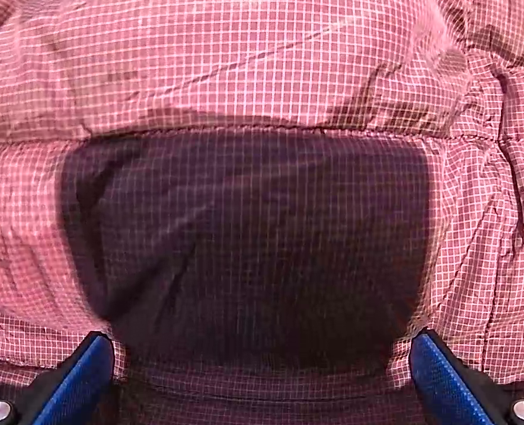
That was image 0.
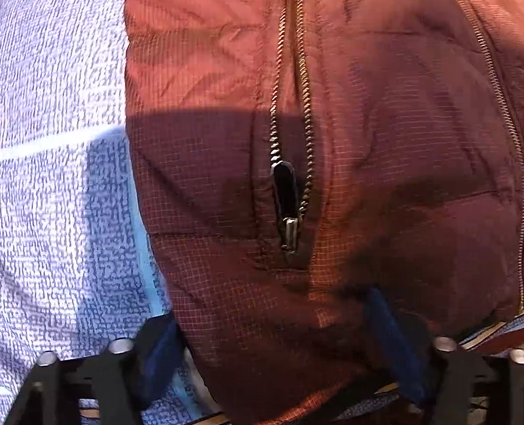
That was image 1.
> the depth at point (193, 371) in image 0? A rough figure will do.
~0.12 m.
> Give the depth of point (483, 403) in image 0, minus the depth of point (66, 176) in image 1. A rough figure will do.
-0.05 m.
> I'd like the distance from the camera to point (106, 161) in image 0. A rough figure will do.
~0.10 m.
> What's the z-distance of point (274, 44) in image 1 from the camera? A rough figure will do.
~0.11 m.
